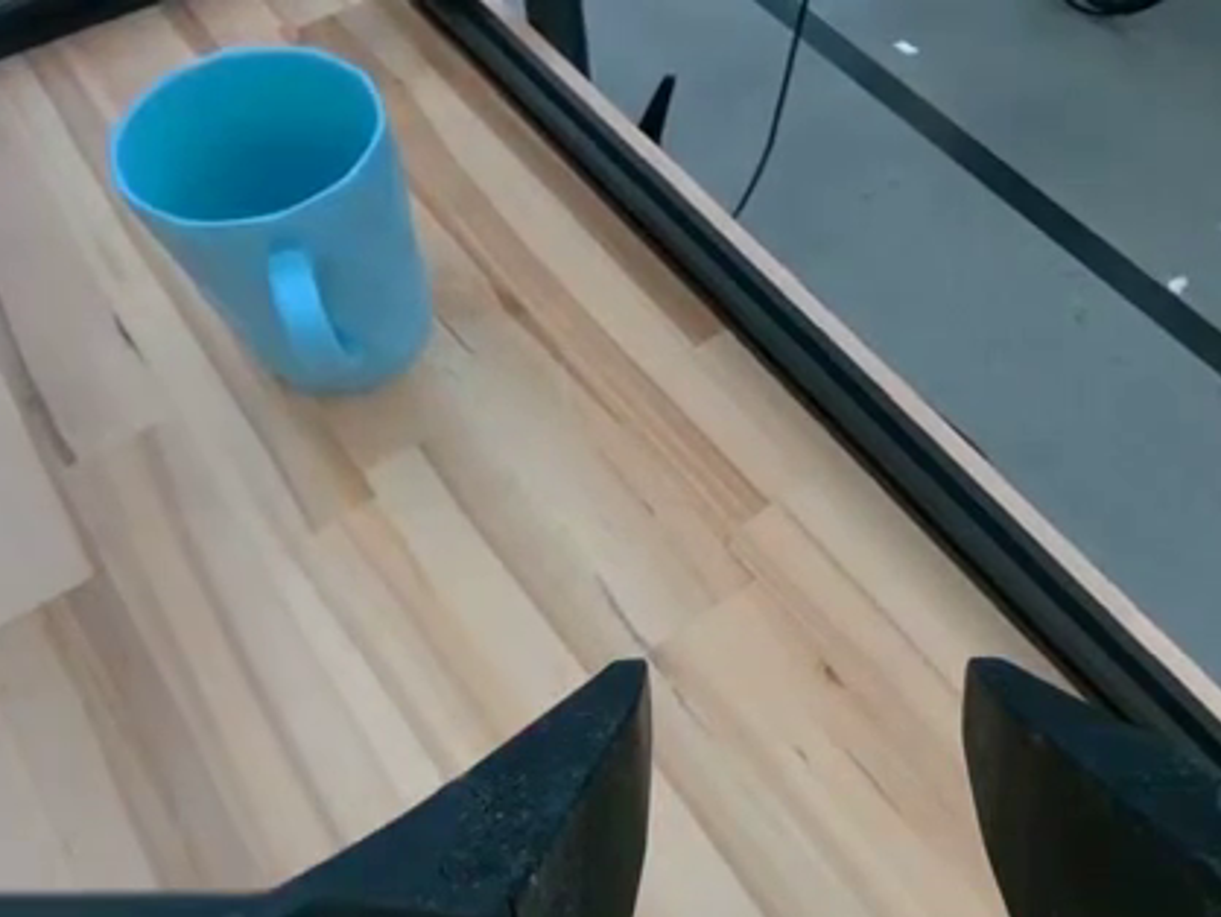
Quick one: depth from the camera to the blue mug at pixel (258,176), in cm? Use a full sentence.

The z-distance from the camera to the blue mug at pixel (258,176) is 36.0 cm.

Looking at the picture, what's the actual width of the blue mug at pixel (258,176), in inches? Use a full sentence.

In reality, the blue mug at pixel (258,176) is 3.1 in wide.

